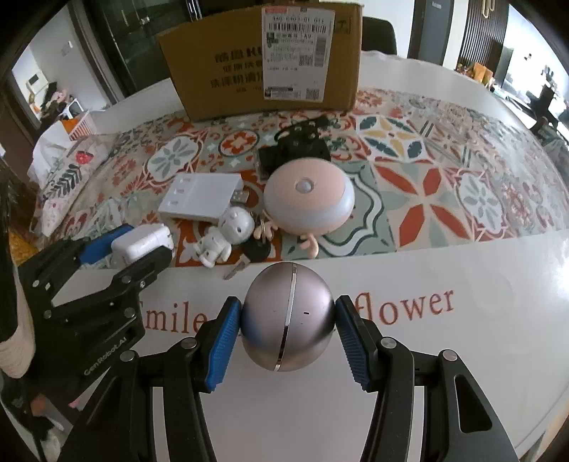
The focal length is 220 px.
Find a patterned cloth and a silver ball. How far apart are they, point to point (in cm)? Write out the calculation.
Patterned cloth: at (439, 173), depth ≈ 19.1 cm
Silver ball: at (287, 315), depth ≈ 10.4 cm
Offset across the image ≈ 20.3 cm
Depth offset = 19.1 - 10.4 = 8.7 cm
Straight-line distance = √(offset across the image² + depth offset²) = √(20.3² + 8.7²) = 22.1 cm
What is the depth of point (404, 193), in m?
0.18
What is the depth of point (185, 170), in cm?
22.3
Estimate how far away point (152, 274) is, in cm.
12.7
